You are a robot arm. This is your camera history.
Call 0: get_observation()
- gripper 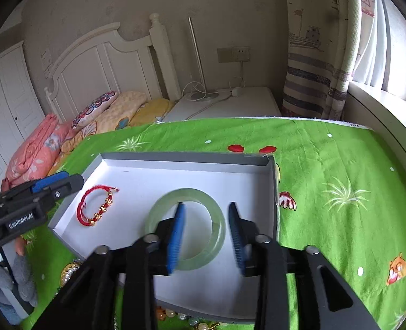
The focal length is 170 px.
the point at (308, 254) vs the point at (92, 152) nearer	point at (308, 254)
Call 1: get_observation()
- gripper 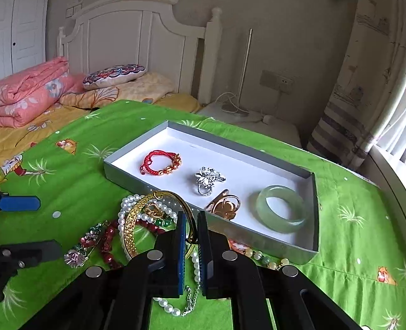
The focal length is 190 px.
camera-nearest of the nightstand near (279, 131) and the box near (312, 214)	box
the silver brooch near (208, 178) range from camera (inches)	10.9
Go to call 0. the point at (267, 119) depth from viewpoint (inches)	11.8
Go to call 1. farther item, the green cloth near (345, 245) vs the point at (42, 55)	point at (42, 55)
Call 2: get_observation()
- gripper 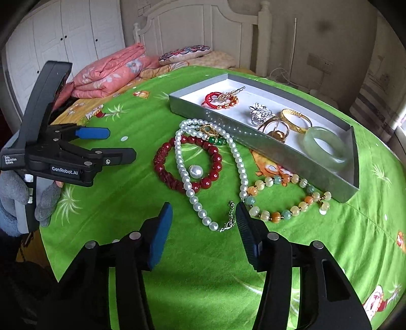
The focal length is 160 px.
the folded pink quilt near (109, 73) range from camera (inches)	30.7
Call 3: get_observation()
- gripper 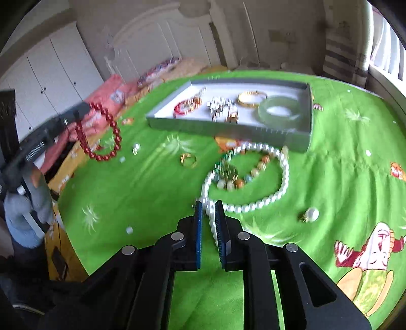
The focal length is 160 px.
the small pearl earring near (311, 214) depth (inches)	4.7
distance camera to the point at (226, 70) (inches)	35.5
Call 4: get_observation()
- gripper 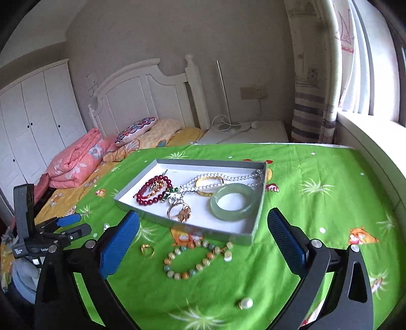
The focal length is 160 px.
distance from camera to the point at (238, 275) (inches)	6.4
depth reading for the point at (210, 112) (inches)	44.3
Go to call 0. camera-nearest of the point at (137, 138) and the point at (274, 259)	point at (274, 259)
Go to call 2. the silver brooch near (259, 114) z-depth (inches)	8.6
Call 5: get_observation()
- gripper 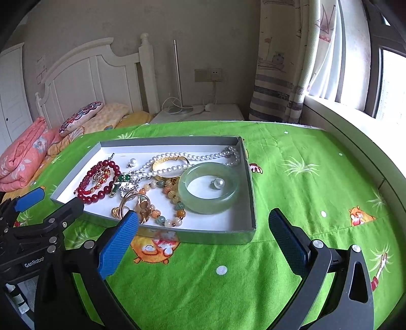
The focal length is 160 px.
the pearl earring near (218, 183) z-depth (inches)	8.2
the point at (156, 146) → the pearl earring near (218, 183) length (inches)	5.6
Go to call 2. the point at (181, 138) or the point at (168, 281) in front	point at (168, 281)
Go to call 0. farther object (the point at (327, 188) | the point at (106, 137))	point at (106, 137)
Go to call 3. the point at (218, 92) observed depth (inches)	13.4
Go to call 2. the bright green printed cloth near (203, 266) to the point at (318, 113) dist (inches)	12.2
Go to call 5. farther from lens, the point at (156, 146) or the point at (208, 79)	point at (208, 79)
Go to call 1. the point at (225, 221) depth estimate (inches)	7.8
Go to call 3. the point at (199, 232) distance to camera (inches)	3.3
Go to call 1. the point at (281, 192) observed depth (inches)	10.8
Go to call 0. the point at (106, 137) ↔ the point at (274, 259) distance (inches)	18.1
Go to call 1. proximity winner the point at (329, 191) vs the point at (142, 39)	point at (329, 191)
